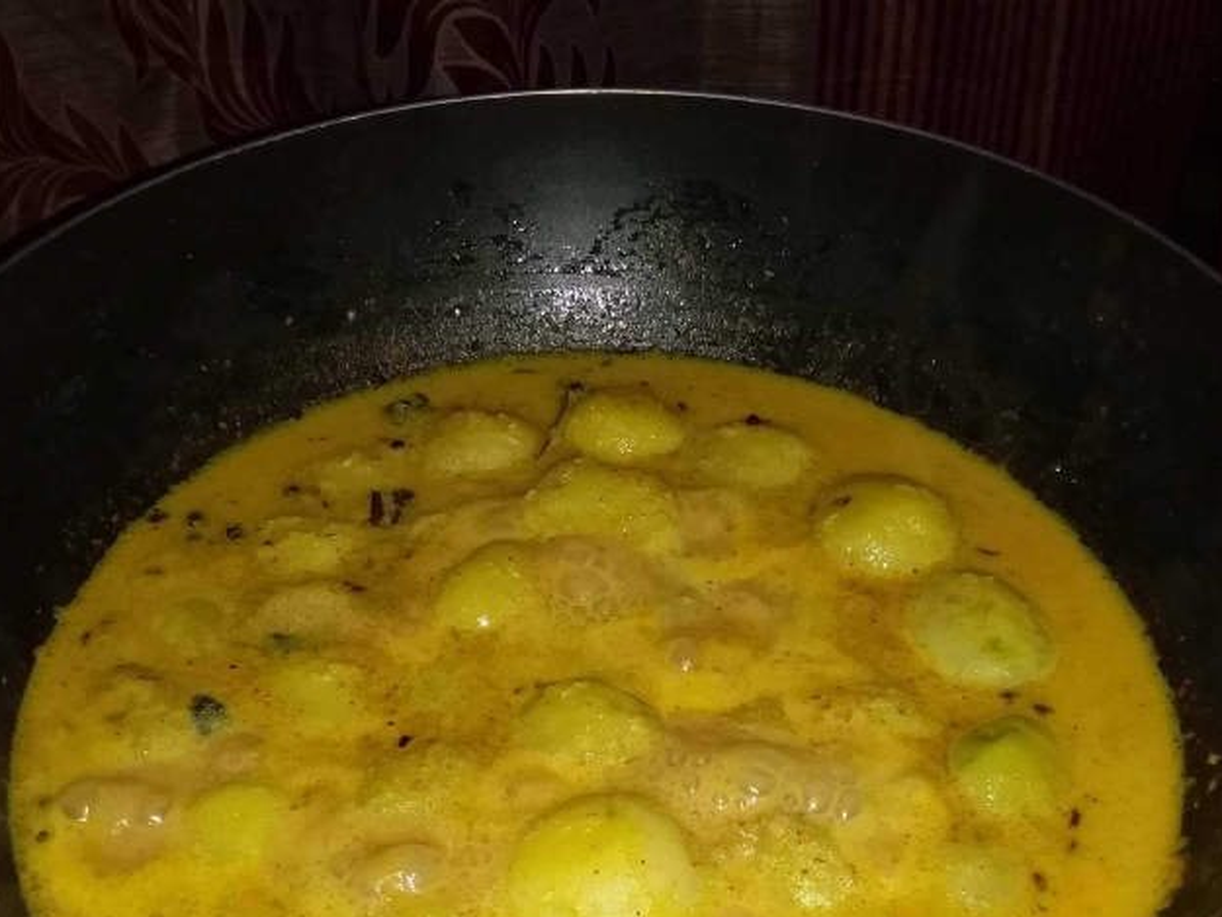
How far does the baby potato located at (601, 876) sit from the point at (311, 468)?
Roughly 0.159 m.
Distance of the point at (1021, 235) from the lens?
Roughly 0.489 m.
how far away is the baby potato located at (601, 876) from the camera in this shot
Roughly 0.415 m.
Now find how far the point at (1021, 235) is from the point at (57, 309).
Roughly 0.228 m.
distance camera the point at (311, 468)
Roughly 0.520 m.
Which is further into the scene, the point at (57, 309) or the point at (1121, 133)?
The point at (1121, 133).
